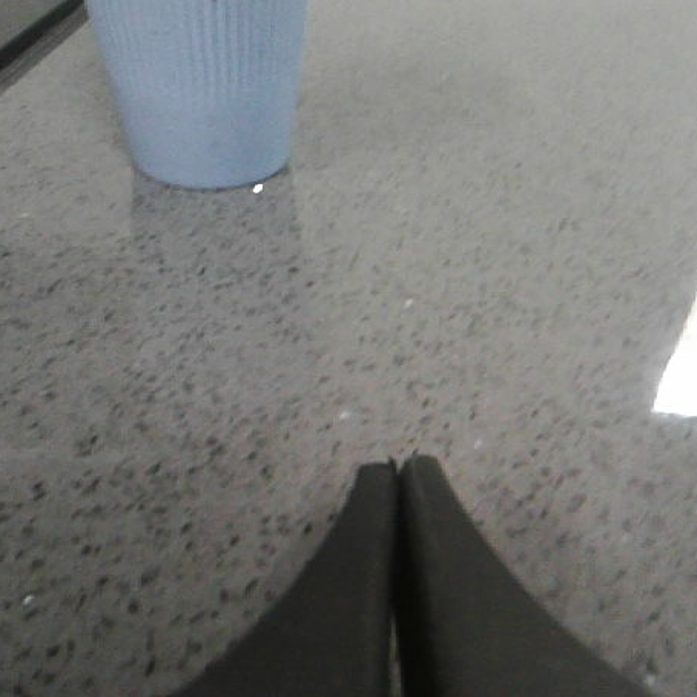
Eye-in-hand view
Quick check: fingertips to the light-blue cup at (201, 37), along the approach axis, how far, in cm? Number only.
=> 13.7
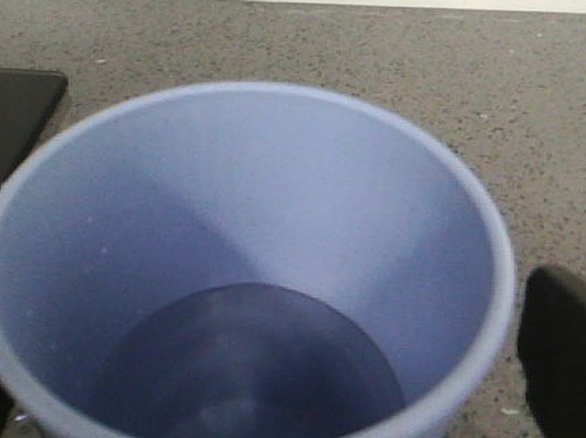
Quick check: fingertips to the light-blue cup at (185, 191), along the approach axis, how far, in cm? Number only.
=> 3.1
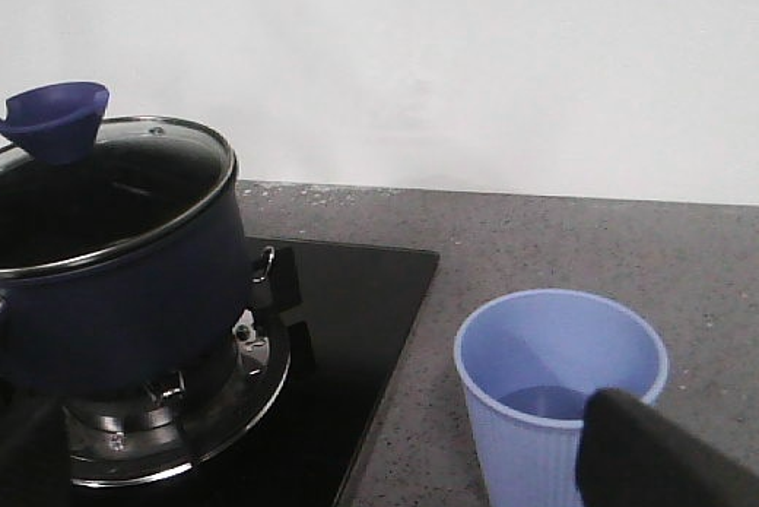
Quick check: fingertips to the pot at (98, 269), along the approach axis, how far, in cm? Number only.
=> 18.4
